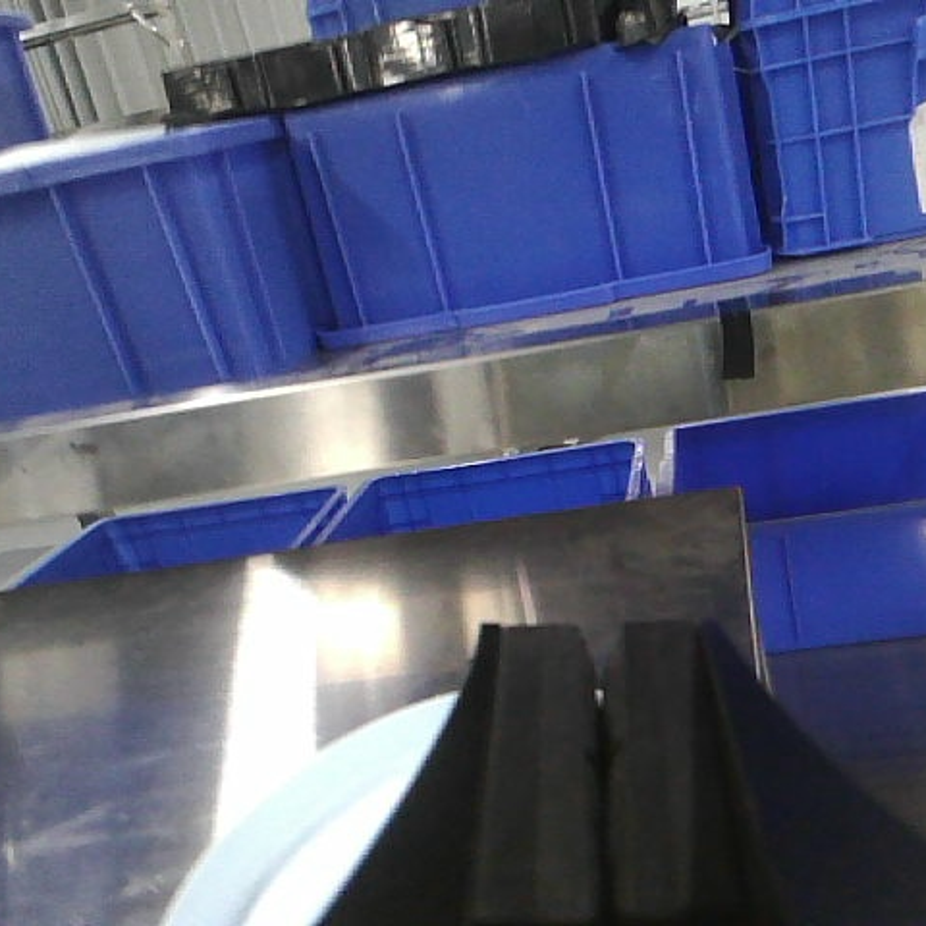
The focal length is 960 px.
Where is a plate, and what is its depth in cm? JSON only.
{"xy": [282, 863], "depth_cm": 33.4}
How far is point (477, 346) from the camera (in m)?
0.602
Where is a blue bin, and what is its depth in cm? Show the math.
Pixel: (570, 182)
Opposite edges: (316, 231), (744, 146)
Apparent span = √((744 - 316)² + (231 - 146)²) = 436 px
Physical span ≈ 29.8 cm
Depth = focal length × physical span / apparent span = 960 × 29.8 / 436 = 65.6 cm
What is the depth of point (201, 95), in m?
0.646
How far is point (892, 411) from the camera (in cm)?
129.0
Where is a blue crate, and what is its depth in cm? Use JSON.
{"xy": [917, 512], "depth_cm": 104.4}
